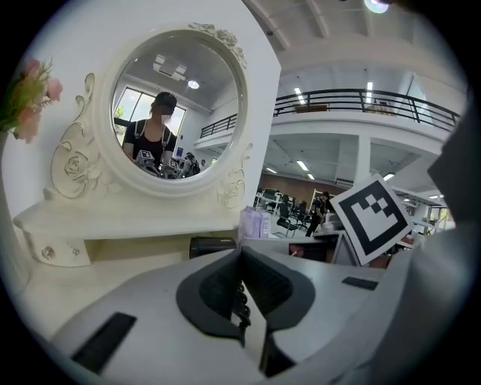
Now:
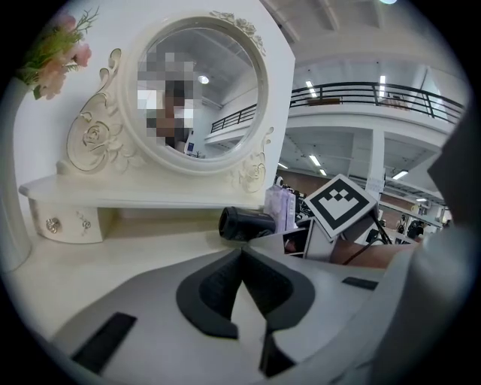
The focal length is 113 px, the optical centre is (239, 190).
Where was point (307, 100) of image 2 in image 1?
[295, 107]
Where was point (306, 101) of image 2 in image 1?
[294, 108]
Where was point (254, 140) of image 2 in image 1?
[232, 157]
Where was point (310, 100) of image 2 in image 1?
[297, 107]
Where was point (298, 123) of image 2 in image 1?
[286, 130]
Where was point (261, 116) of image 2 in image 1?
[239, 133]
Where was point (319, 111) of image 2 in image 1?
[306, 118]
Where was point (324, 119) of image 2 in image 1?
[311, 126]
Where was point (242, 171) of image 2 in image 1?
[220, 189]
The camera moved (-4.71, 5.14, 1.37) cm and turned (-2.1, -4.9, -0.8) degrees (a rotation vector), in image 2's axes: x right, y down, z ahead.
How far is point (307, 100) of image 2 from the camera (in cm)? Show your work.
Same point in image 1: (295, 107)
Lens distortion: too large to triangulate
Depth ≈ 225.9 cm
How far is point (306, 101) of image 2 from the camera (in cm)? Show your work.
Same point in image 1: (294, 108)
Lens distortion: too large to triangulate
Depth ≈ 229.3 cm
